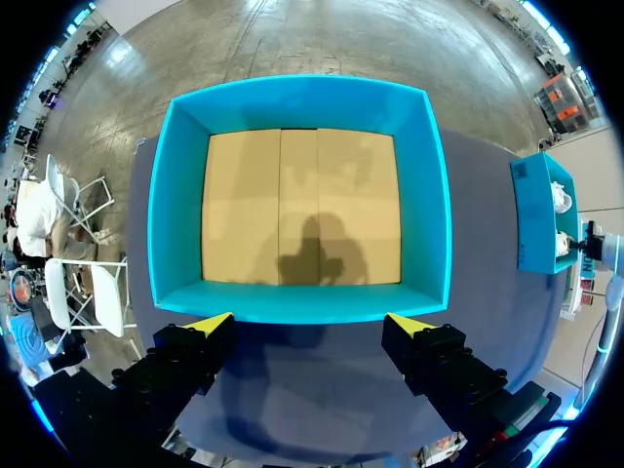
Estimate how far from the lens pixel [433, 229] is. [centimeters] Depth: 23.6 centimeters.
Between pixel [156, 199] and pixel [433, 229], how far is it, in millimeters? approx 363 millimeters
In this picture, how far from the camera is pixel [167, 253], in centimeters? It's 23.5 centimeters away.
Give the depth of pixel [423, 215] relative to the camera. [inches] Close to 10.3 inches.
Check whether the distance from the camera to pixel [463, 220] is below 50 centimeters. yes
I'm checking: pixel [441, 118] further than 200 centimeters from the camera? no
